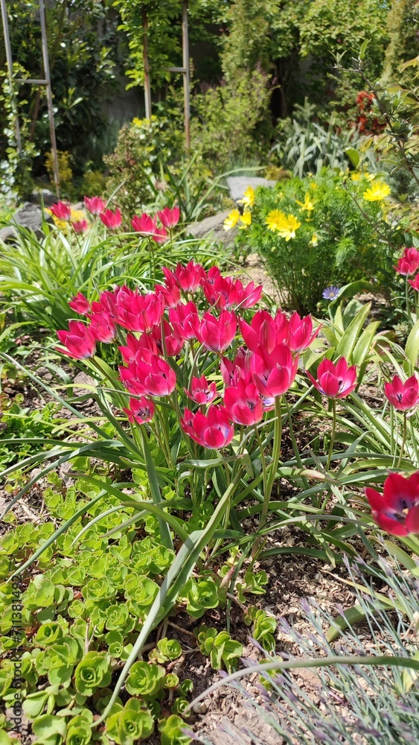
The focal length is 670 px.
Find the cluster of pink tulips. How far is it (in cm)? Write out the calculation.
Position in the image: (194, 326)
Opposite edges: (69, 322), (339, 373)
Size in pixels = √((339 - 69)² + (373 - 322)²) = 275 px
Actual size ≈ 31.4 cm
Depth = focal length · actual size / size in pixels = 670 · 31.4 / 275 = 76.5 cm
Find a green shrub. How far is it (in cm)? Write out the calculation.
Position in the image: (322, 234)
Opposite edges: (240, 238), (401, 231)
Size in pixels = √((401 - 240)² + (238 - 231)²) = 161 px
Actual size ≈ 33.4 cm
Depth = focal length · actual size / size in pixels = 670 · 33.4 / 161 = 139.0 cm
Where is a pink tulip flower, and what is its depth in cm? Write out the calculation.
Position in the image: (273, 370)
Opposite edges: (267, 397), (280, 344)
Size in pixels = √((280 - 267)² + (397 - 344)²) = 55 px
Actual size ≈ 5.3 cm
Depth = focal length · actual size / size in pixels = 670 · 5.3 / 55 = 64.6 cm
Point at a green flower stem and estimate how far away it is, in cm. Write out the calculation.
Position in the image: (272, 466)
Opposite edges: (254, 554), (279, 396)
Size in pixels = √((279 - 254)² + (554 - 396)²) = 160 px
Actual size ≈ 17.8 cm
Depth = focal length · actual size / size in pixels = 670 · 17.8 / 160 = 74.5 cm
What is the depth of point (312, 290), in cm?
145.9
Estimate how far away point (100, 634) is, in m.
0.745
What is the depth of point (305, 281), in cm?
144.4
